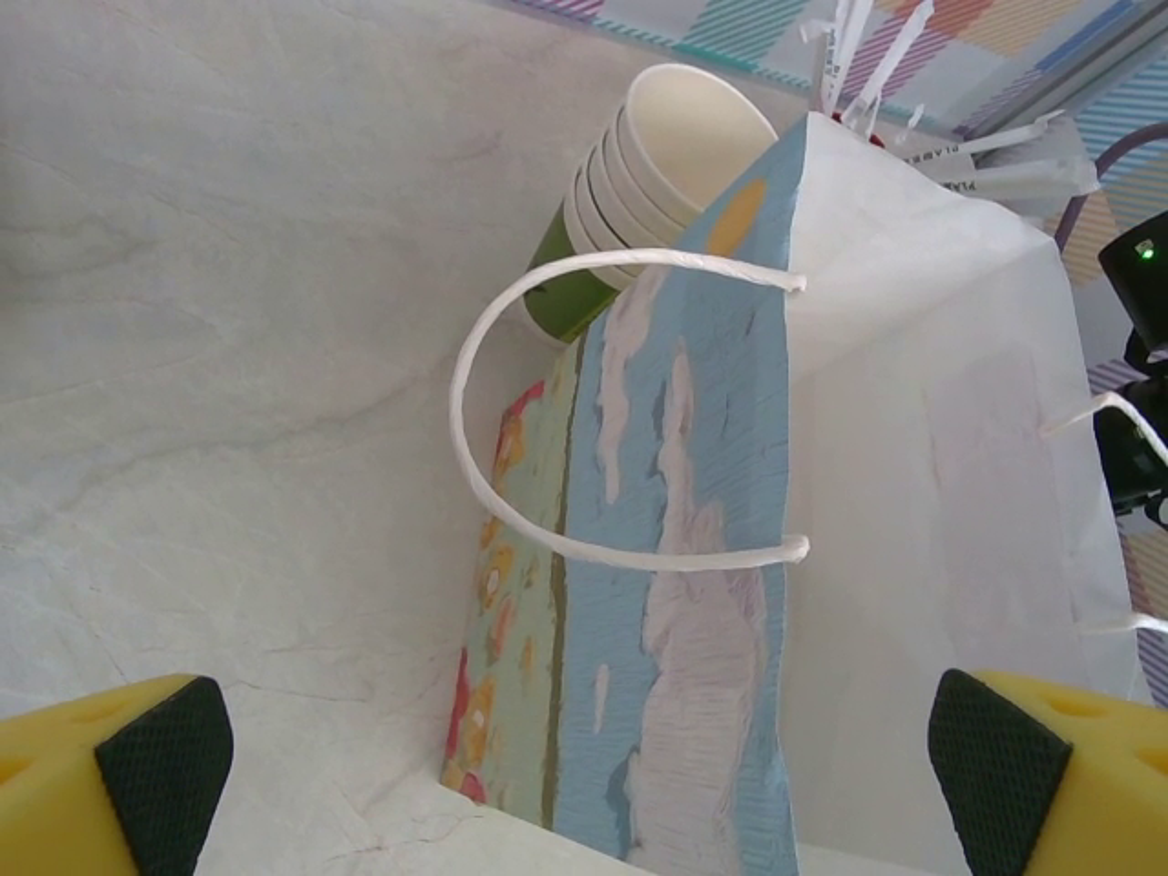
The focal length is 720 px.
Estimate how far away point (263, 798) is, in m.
0.323
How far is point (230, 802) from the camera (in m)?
0.317
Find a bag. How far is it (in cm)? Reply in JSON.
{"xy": [617, 716], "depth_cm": 20.9}
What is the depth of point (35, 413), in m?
0.331
